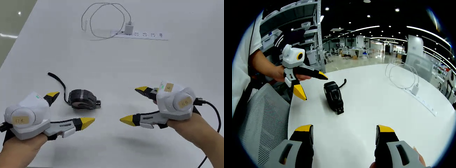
(1) Could you estimate how far the spot at pixel <325, 46> is from the camera, in m?
Solution: The spot at pixel <325, 46> lies at roughly 4.76 meters from the camera.
(2) How much distance separates the camera from the tape measure at <334, 96>, in m?
Solution: The camera sees the tape measure at <334, 96> at a depth of 0.23 meters.
(3) Which is closest to the camera between the spot at pixel <407, 109> and the spot at pixel <366, 58>?
Solution: From the camera's viewpoint, the closer of the spot at pixel <407, 109> and the spot at pixel <366, 58> is the spot at pixel <407, 109>.
(4) Estimate the camera's range to the spot at pixel <368, 52>. Give it in m.
Solution: The spot at pixel <368, 52> appears at a camera distance of 4.24 meters.
(5) From where this photo was taken, how far away is the spot at pixel <350, 56>, in m?
Solution: The spot at pixel <350, 56> lies at roughly 4.28 meters from the camera.
